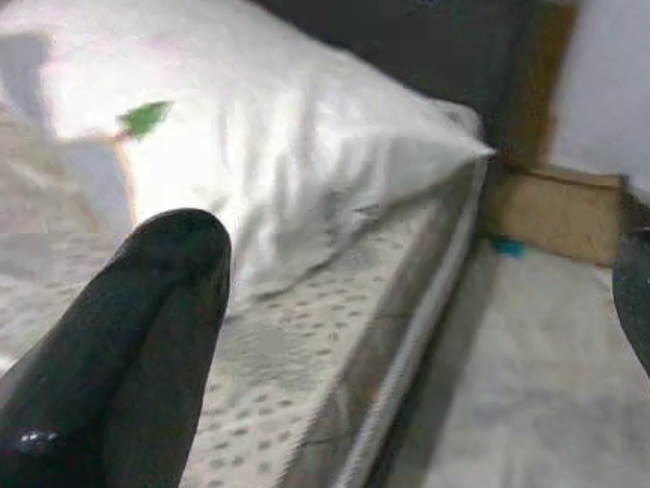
(1) Find the distance between point column 396, row 244 and the camera.
[A] 141 millimetres
[B] 235 millimetres
[C] 392 millimetres
[D] 653 millimetres
Solution: [D] 653 millimetres
(2) camera to point column 432, row 282 distance pls
[A] 328 millimetres
[B] 1518 millimetres
[C] 3268 millimetres
[D] 705 millimetres
Solution: [D] 705 millimetres
(3) Tell me how far into the scene point column 118, row 62 sits, measured from the camera.
[A] 418 millimetres
[B] 611 millimetres
[C] 286 millimetres
[D] 892 millimetres
Solution: [B] 611 millimetres
